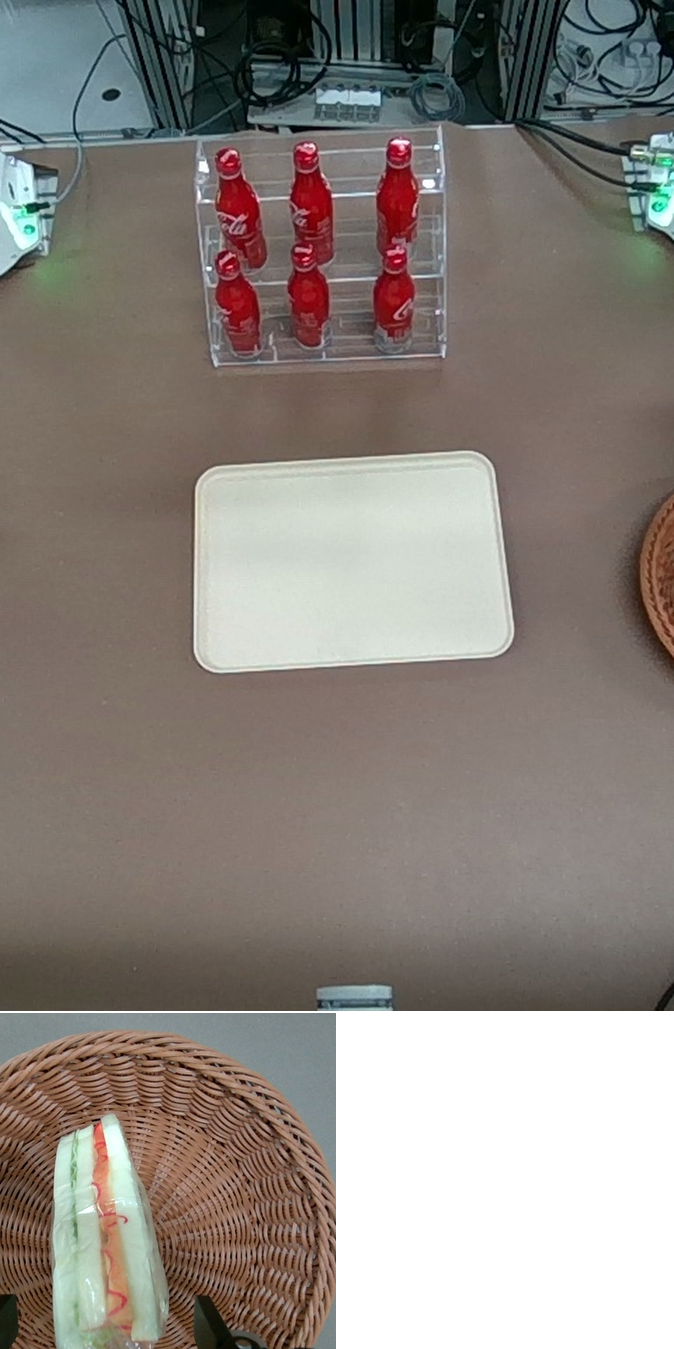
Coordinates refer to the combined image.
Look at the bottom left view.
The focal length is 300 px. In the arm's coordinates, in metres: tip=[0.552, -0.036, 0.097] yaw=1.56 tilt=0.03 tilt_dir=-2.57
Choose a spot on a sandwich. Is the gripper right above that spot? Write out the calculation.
Sandwich: at (105, 1254)
Where the gripper would land: (107, 1300)
Gap right in the image ≈ 0.001 m
Gap up in the image ≈ 0.030 m
Image right, in the arm's axes = (cos(yaw), sin(yaw)) = (cos(1.56), sin(1.56)) = (0.011, 1.000)
Image up, in the arm's axes = (-sin(yaw), cos(yaw)) = (-1.000, 0.011)
Move = gap right × image right + gap up × image up = 0.001 × (0.011, 1.000) + 0.030 × (-1.000, 0.011) = (-0.030, 0.001) m
Target = tip + move = (0.552, -0.036) + (-0.030, 0.001) = (0.522, -0.035) m
Length of the move = √((-0.030)² + 0.001²) = 0.030 m
Lined up (within 0.02 m)? 0.030 ≥ 0.02, so no
